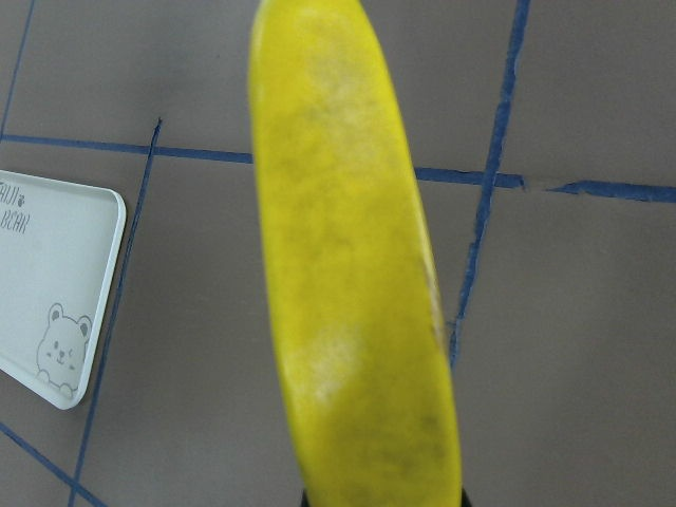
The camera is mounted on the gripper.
Comparing the surface at [375, 51] with the surface at [515, 372], the object at greater depth is the surface at [515, 372].
The scene depth at the surface at [318, 406] is ten centimetres.
In this image, the depth of the surface at [155, 357] is roughly fifty-two centimetres.
Along the camera's viewing axis, the surface at [69, 121] is sixty-eight centimetres out.
From the viewpoint of this photo, the surface at [106, 416] is fifty-five centimetres away.
Measured from the camera, the surface at [284, 437] is forty-two centimetres away.
